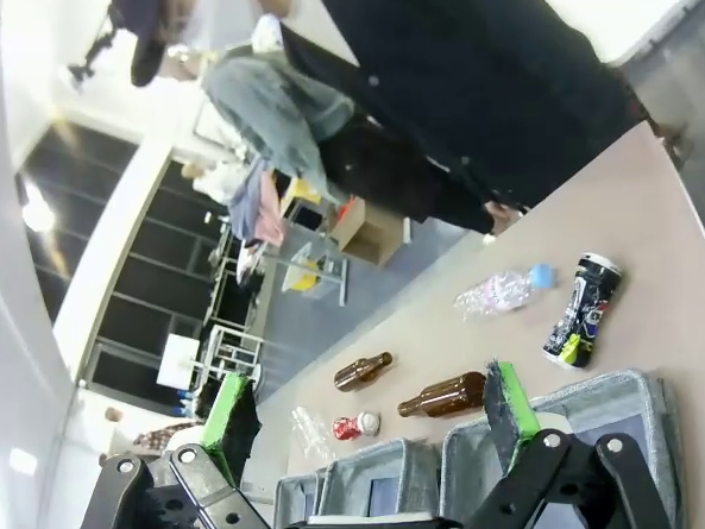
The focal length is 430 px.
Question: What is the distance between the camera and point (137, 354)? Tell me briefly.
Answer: 4.67 m from the camera.

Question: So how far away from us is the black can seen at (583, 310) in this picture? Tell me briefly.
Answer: Maybe 0.44 m.

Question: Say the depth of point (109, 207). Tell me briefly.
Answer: Roughly 4.28 m from the viewpoint.

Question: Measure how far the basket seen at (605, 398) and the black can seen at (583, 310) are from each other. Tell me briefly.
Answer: Just about 0.11 m.

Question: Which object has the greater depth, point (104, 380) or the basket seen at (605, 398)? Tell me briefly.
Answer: Farther: point (104, 380)

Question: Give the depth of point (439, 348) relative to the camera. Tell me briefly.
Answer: 0.74 m.

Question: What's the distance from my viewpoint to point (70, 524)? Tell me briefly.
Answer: Point (70, 524) sits about 3.57 m away.

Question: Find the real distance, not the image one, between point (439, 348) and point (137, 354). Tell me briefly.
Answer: About 4.88 m.

